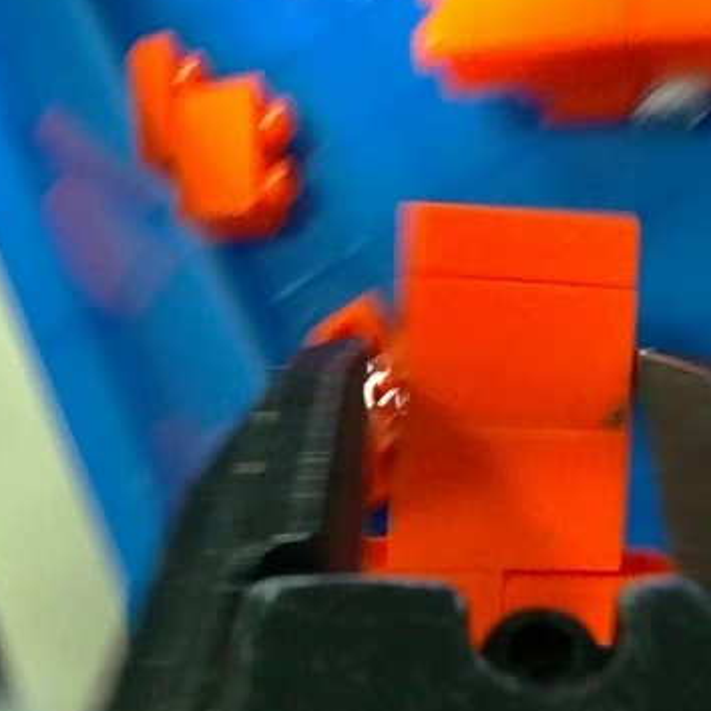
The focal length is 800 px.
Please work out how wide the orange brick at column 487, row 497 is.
Probably around 1.9 centimetres.
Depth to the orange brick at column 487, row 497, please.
10.9 centimetres or so.
